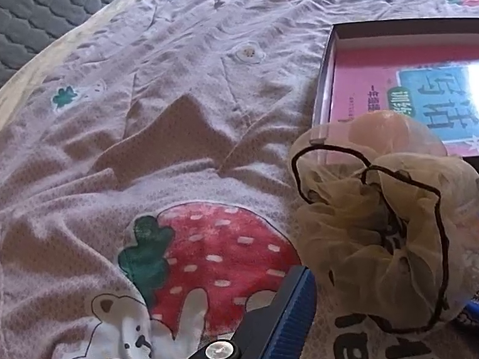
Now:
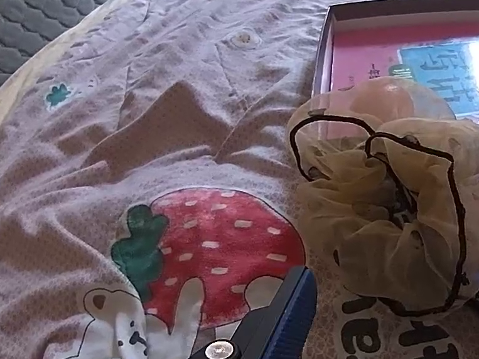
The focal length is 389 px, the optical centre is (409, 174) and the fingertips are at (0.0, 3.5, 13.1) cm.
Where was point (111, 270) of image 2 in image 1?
[119, 278]
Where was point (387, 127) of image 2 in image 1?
[382, 160]
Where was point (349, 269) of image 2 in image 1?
[342, 288]
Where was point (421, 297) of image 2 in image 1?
[406, 317]
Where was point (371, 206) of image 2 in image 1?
[364, 231]
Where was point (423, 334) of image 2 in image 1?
[407, 349]
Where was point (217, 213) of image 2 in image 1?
[221, 228]
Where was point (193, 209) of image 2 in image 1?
[198, 224]
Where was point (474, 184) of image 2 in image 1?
[460, 214]
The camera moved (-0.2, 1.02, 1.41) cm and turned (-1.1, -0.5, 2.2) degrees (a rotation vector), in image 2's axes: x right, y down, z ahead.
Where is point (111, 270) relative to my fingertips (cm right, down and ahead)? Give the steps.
Match in image 1: (119, 278)
Lens distortion: too large to triangulate
Depth by eye: about 15.3 cm
Right of the camera: about -15.5 cm
Down from the camera: about 5.0 cm
From the fingertips = (right, down, depth) - fingertips = (-15.5, 5.0, 15.3) - (0.0, 3.5, 13.1) = (-15.5, 1.5, 2.2) cm
Between the fingers? no
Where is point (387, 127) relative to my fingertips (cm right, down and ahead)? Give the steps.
Match in image 1: (382, 160)
Lens distortion: small
With the camera's turn undone = (382, 160) rotated by (1.1, 0.5, -2.2) degrees = (385, 154)
Shift in y = 154 - 127 = 27 px
Pixels from centre = 154 - 174 = -20 px
Depth = (focal length * move down - pixels from centre * move ahead) / shift = (389 * 1.02 - (-20) * 1.41) / 27 = (396.78 - (-28.2)) / 27 = 424.98 / 27 = 15.7 cm
Right of the camera = (x - centre x) * depth / focal length = (387 - 409) * 15.7 / 389 = -0.9 cm
Down from the camera = (y - centre y) * depth / focal length = (127 - 174) * 15.7 / 389 = -1.9 cm
From the fingertips = (right, down, depth) - fingertips = (-0.9, -1.9, 15.7) - (0.0, 3.5, 13.1) = (-0.9, -5.4, 2.6) cm
Between the fingers? no
